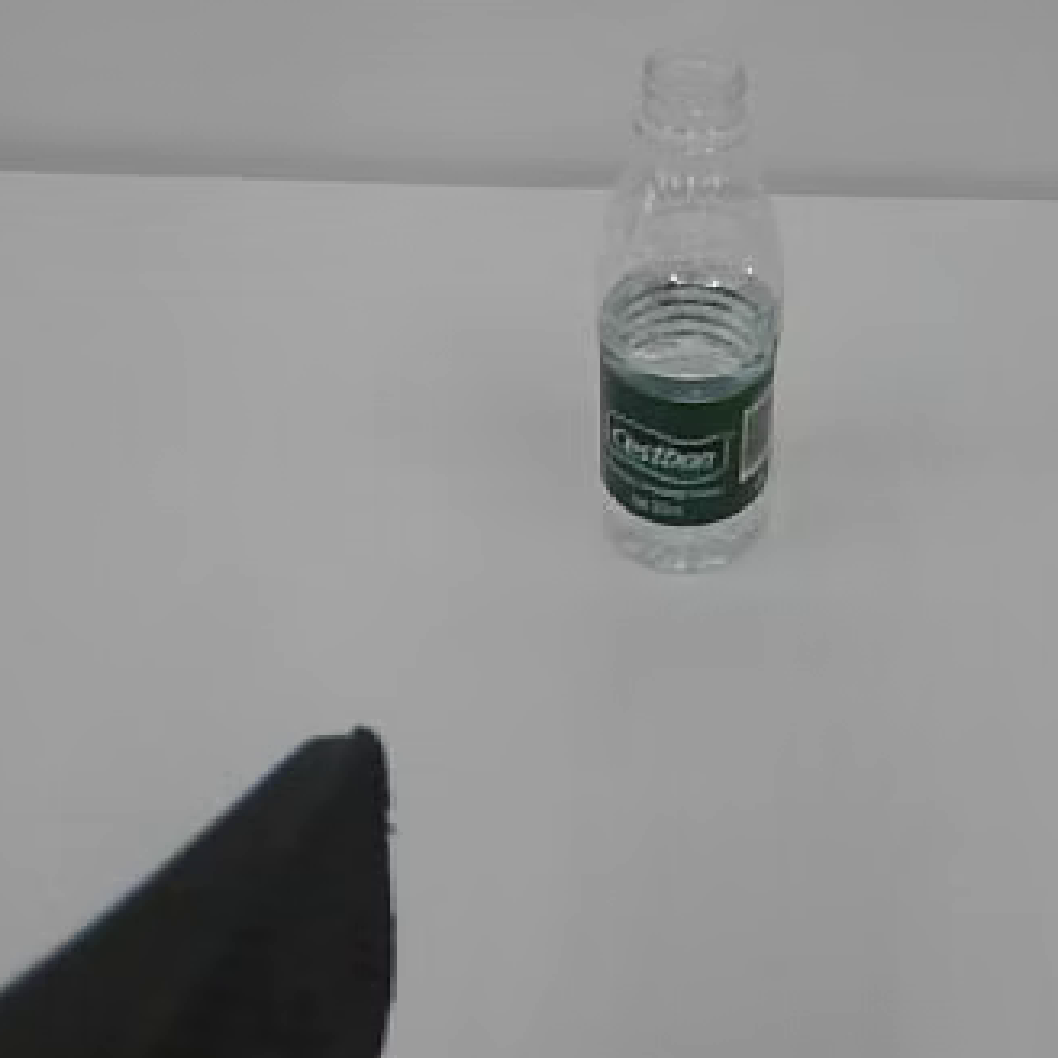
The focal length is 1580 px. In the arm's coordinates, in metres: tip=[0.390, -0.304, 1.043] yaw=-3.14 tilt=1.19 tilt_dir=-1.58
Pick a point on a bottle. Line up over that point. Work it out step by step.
Bottle: at (688, 317)
Going straight down, the gripper lands: below the image
Offset right in the image ~ -0.004 m
Offset up in the image ~ 0.299 m
Image right, in the arm's axes = (cos(yaw), sin(yaw)) = (cos(-3.14), sin(-3.14)) = (-1.000, -0.002)
Image up, in the arm's axes = (-sin(yaw), cos(yaw)) = (0.002, -1.000)
Move = offset right * image right + offset up * image up = -0.004 * (-1.000, -0.002) + 0.299 * (0.002, -1.000) = (0.005, -0.299) m
Target = tip + move = (0.390, -0.304) + (0.005, -0.299) = (0.395, -0.603) m
Distance to move = sqrt(0.005**2 + (-0.299)**2) = 0.299 m
Lined up before the move (within 0.02 m)? 0.299 >= 0.02, so no
